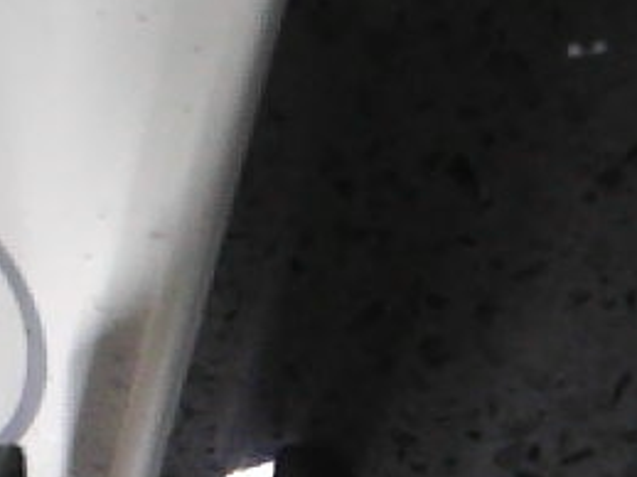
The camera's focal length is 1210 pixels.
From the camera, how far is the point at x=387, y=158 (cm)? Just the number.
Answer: 10.8
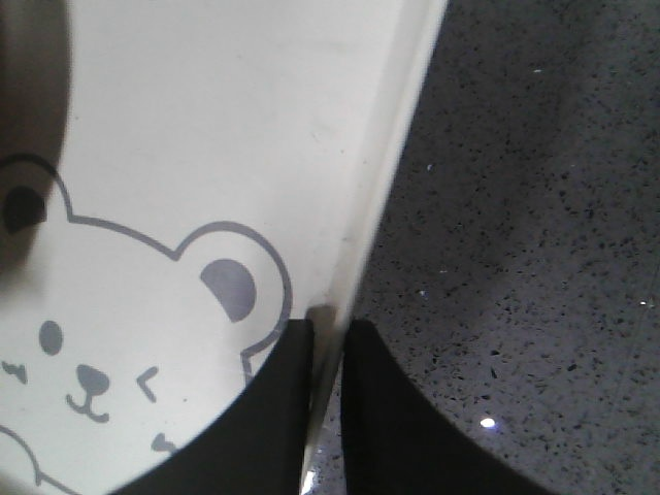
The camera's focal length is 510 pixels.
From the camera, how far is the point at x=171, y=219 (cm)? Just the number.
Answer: 14.3
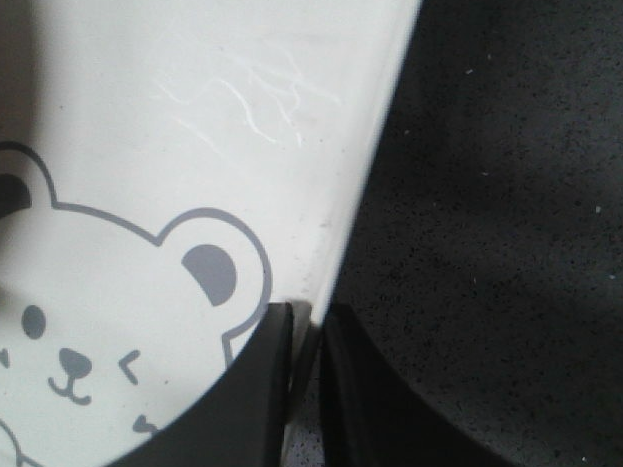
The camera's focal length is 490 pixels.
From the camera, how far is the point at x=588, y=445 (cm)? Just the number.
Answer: 21.2
